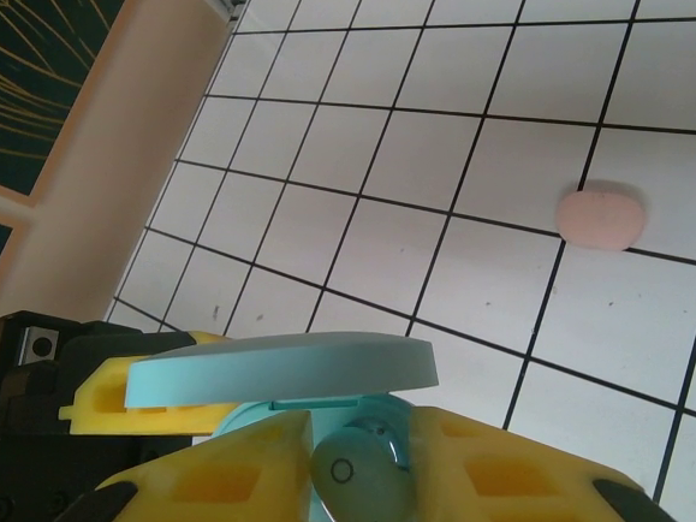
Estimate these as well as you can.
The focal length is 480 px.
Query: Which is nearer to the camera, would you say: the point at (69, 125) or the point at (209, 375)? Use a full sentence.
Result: Of the point at (69, 125) and the point at (209, 375), nearest the camera position is the point at (209, 375).
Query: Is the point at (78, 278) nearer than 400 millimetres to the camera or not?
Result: no
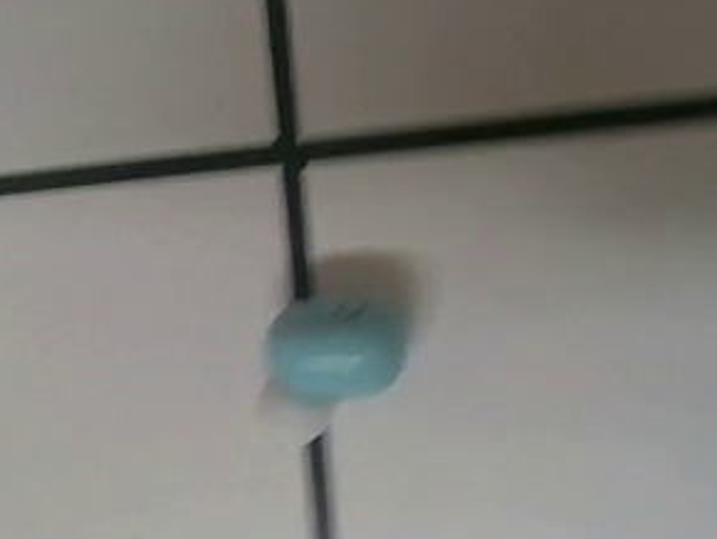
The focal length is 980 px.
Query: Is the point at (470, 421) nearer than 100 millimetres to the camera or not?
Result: no
